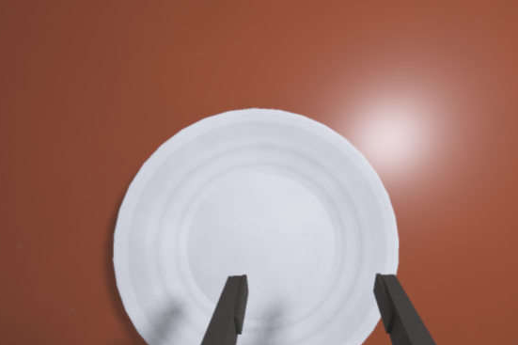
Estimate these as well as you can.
The gap between the jaw tips and the plate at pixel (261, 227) is about 8.7 cm.
The forward offset of pixel (502, 1) from the gripper's fingertips along the tool axis is 19.0 cm.
Aiming the end effector at pixel (366, 23) requires, in the camera image, a move up.
The gap between the jaw tips and pixel (222, 81) is about 16.6 cm.
Relative to the jaws, the side-to-side position of pixel (502, 1) is 16.4 cm right.
I need to move sideways to line up with pixel (366, 23), and the move is 4.9 cm right.
On the wrist cam picture, pixel (502, 1) is away from where the fingers aim, vertically, by 12.8 cm up.
